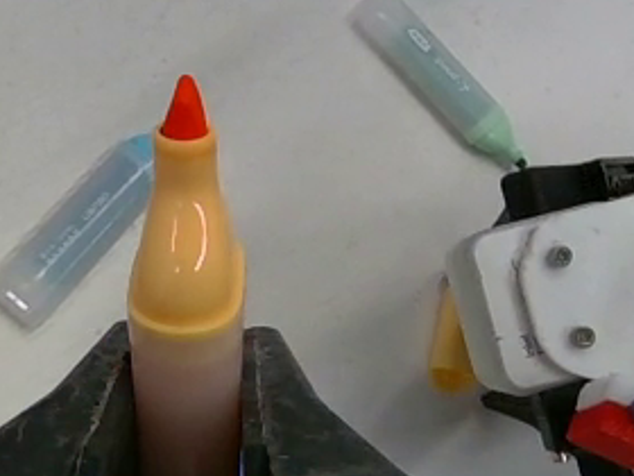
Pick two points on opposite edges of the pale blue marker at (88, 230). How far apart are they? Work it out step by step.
True size ~ 2.5 cm
Edge pixels: (58, 203), (108, 249)
Apparent size = sqrt((108 - 58)**2 + (249 - 203)**2) = 68 px
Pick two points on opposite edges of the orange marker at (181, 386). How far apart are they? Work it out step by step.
True size ~ 1.3 cm
Edge pixels: (134, 386), (238, 386)
Apparent size = 238 - 134 = 104 px
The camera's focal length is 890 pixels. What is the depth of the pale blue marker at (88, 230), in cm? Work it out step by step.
Depth = focal length * true size / apparent size = 890 * 2.5 / 68 = 32.7 cm
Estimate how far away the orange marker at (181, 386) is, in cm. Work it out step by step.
Depth = focal length * true size / apparent size = 890 * 1.3 / 104 = 11.1 cm
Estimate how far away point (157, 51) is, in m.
0.372
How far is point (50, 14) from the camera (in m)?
0.362
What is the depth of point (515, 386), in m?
0.213
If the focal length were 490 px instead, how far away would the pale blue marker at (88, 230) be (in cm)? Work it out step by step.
Depth = focal length * true size / apparent size = 490 * 2.5 / 68 = 18.0 cm
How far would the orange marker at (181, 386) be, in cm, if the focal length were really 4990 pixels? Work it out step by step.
Depth = focal length * true size / apparent size = 4990 * 1.3 / 104 = 62.4 cm
